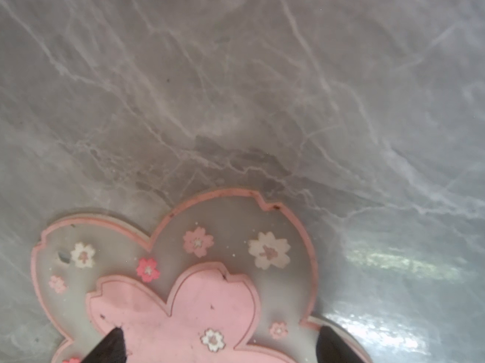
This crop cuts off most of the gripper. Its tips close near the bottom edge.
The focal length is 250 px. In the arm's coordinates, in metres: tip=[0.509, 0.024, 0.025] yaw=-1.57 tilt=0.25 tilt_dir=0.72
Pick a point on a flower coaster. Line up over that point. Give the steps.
Flower coaster: pixel (206, 289)
Where the gripper would land: (222, 324)
Gap right in the picture ≈ -0.007 m
Gap up in the picture ≈ 0.014 m
Picture right, in the arm's axes = (cos(yaw), sin(yaw)) = (cos(-1.57), sin(-1.57)) = (0.001, -1.000)
Picture up, in the arm's axes = (-sin(yaw), cos(yaw)) = (1.000, 0.001)
Move = gap right · picture right + gap up · picture up = -0.007 · (0.001, -1.000) + 0.014 · (1.000, 0.001) = (0.014, 0.007) m
Target = tip + move = (0.509, 0.024) + (0.014, 0.007) = (0.523, 0.031) m
Length of the move = √(0.014² + 0.007²) = 0.016 m
Lined up already (within 0.02 m)? 0.016 < 0.02, so yes
